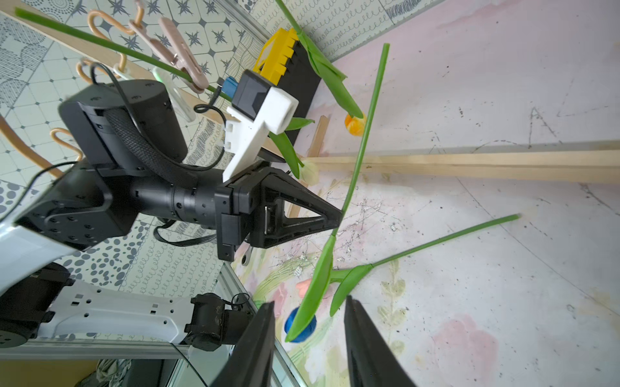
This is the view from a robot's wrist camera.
Query: Determine whether the surface at x=490, y=19 is located at a distance greater than 0.67 m from the camera. Reply YES or NO.
Result: NO
Query: Say how much deeper the surface at x=134, y=239 sits than the surface at x=154, y=163. Use a full sentence.
Result: The depth of the surface at x=134, y=239 exceeds that of the surface at x=154, y=163 by 0.445 m.
Query: Say the depth of the surface at x=347, y=333. Use a full sentence.
Result: The estimated depth of the surface at x=347, y=333 from the camera is 0.086 m.
Query: Assess if the surface at x=464, y=280 is at a larger distance from the camera than the surface at x=377, y=179. Reply YES or NO.
Result: NO
Query: the camera and the surface at x=351, y=257 more than 0.2 m apart? Reply YES or NO.
Result: YES
